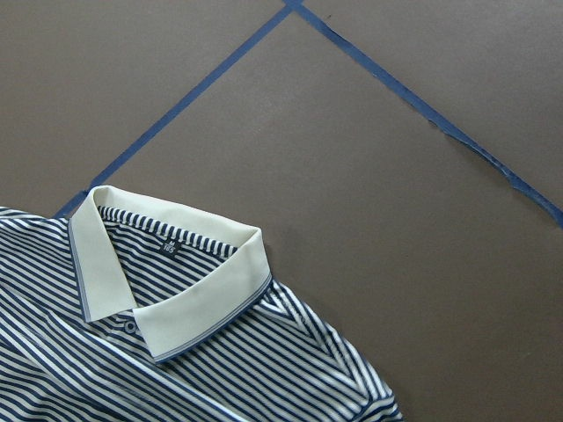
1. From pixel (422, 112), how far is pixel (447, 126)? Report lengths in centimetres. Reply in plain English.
Around 2 centimetres.
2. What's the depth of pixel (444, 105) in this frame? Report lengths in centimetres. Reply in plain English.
That's 33 centimetres.
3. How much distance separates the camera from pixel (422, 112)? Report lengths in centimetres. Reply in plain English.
Close to 33 centimetres.
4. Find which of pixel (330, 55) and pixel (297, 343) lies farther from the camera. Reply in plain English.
Pixel (330, 55) lies farther out.
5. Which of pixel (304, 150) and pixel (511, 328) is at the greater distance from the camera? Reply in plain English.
Pixel (304, 150) lies farther out.
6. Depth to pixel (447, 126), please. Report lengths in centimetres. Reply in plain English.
Approximately 33 centimetres.
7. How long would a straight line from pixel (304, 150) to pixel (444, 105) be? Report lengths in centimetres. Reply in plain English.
Around 12 centimetres.
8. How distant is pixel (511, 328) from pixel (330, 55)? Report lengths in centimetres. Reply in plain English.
That's roughly 26 centimetres.
